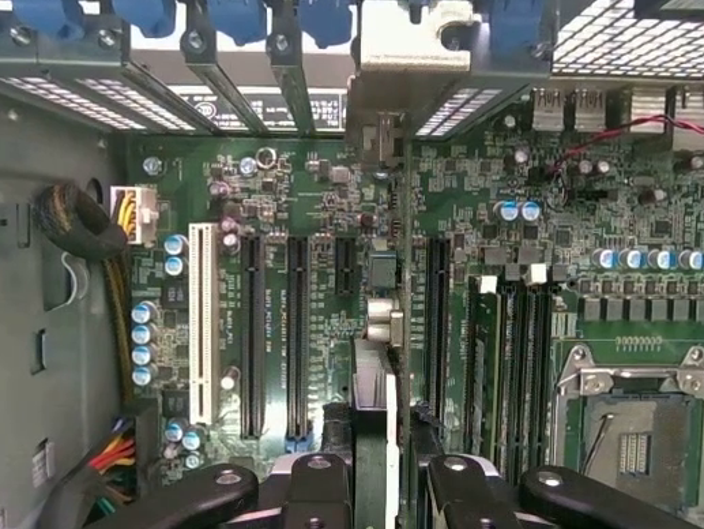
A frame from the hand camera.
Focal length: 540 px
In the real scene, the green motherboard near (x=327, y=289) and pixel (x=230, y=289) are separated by 4.3 cm, point to point.
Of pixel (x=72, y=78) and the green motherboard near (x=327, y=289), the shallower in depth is pixel (x=72, y=78).
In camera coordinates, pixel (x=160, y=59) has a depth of 13.2 cm.
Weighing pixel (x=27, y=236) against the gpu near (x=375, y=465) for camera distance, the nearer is the gpu near (x=375, y=465).
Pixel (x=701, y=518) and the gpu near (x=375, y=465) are 21.4 cm apart.
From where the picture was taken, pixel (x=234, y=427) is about 24.1 cm away.
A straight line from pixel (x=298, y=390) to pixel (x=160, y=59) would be 15.5 cm long.
